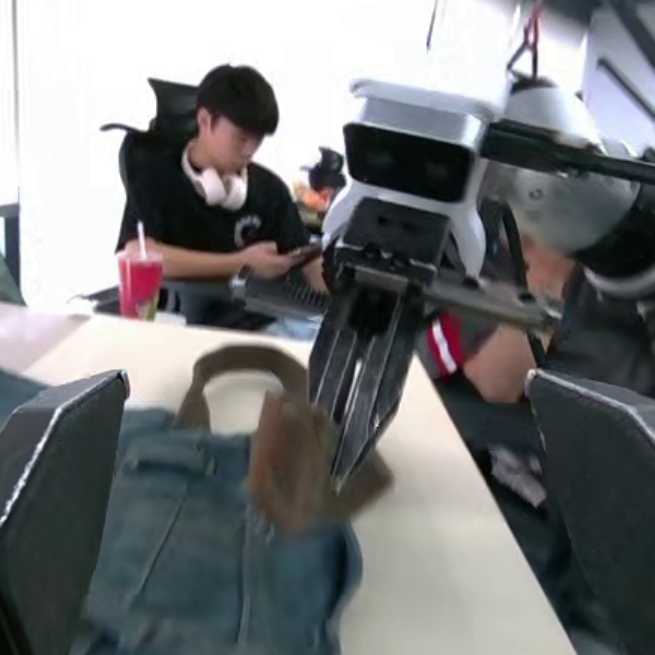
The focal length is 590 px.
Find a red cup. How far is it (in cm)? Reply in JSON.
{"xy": [140, 272], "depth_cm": 110.0}
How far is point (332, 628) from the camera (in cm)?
26.5
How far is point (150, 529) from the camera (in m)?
0.32
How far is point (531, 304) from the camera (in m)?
0.21
